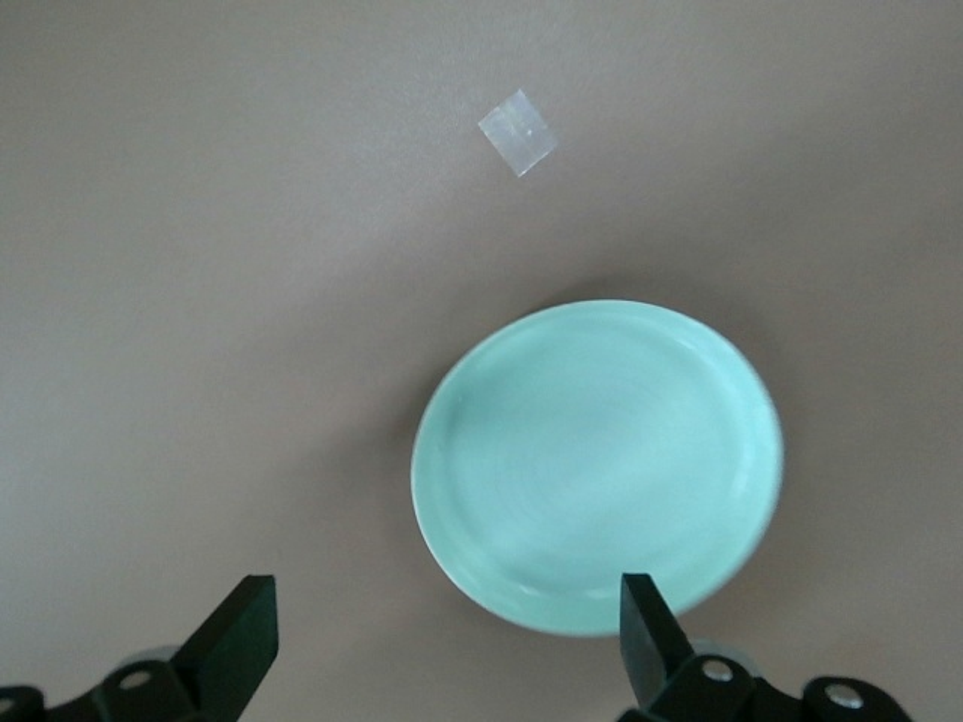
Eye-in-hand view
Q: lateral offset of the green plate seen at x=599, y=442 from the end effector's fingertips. 68 millimetres to the right.
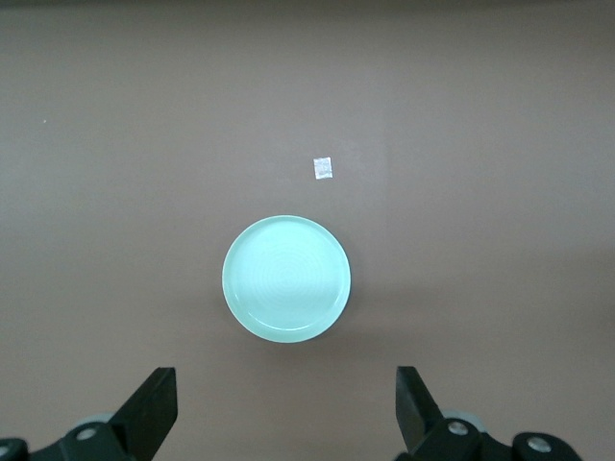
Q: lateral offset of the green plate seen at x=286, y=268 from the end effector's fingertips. 25 millimetres to the left.
